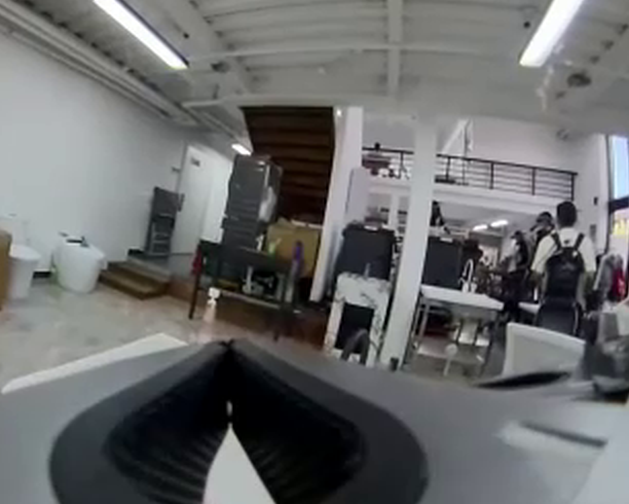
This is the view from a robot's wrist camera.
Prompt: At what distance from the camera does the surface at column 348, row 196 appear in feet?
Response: Approximately 14.9 feet

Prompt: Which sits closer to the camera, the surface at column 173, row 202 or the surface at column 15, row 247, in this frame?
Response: The surface at column 15, row 247

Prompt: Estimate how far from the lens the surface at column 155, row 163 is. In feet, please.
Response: Approximately 13.4 feet

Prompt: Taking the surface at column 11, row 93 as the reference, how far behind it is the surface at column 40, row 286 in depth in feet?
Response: Approximately 2.2 feet

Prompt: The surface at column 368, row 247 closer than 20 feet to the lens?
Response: Yes

